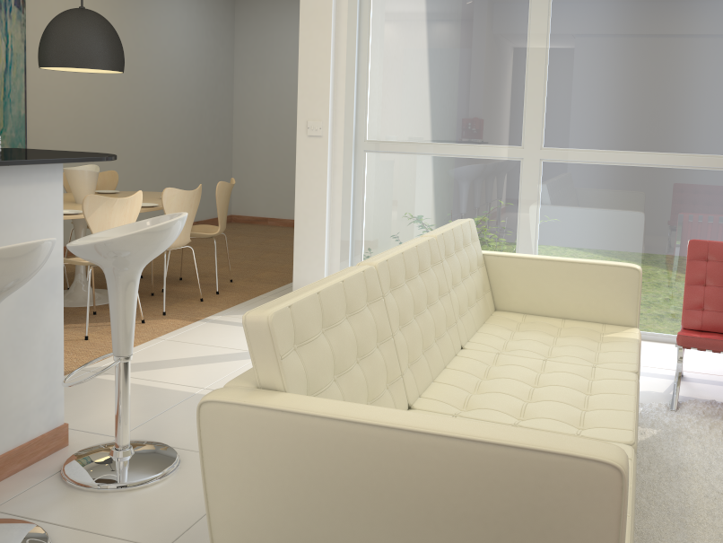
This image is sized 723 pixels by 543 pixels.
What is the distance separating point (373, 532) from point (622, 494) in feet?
1.79

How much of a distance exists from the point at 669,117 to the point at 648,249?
0.90 m

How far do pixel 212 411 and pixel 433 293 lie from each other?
4.78 ft

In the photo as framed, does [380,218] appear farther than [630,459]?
Yes

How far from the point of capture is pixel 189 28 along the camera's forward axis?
9469 mm

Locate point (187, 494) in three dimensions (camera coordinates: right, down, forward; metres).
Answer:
(-0.64, 0.82, 3.04)

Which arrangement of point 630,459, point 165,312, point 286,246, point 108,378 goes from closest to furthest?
point 630,459, point 108,378, point 165,312, point 286,246

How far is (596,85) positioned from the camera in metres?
5.21

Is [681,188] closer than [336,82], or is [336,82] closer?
[681,188]

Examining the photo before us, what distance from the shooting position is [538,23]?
5.26 metres

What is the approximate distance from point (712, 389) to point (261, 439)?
3334 mm

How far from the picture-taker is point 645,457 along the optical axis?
3443mm

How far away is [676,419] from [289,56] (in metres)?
7.68

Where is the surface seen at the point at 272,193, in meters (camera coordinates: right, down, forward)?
(-1.19, -1.05, 10.65)

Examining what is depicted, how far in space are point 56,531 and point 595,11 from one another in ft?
14.3

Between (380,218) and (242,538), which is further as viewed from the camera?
(380,218)

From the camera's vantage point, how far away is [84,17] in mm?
5645

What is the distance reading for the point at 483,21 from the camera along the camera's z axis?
5398mm

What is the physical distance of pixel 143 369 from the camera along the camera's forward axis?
14.7 ft

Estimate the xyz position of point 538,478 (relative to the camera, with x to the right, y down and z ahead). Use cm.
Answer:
(36, 42, 165)

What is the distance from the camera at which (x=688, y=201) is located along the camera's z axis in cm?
513

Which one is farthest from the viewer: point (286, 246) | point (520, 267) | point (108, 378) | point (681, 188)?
point (286, 246)

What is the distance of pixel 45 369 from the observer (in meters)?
3.29
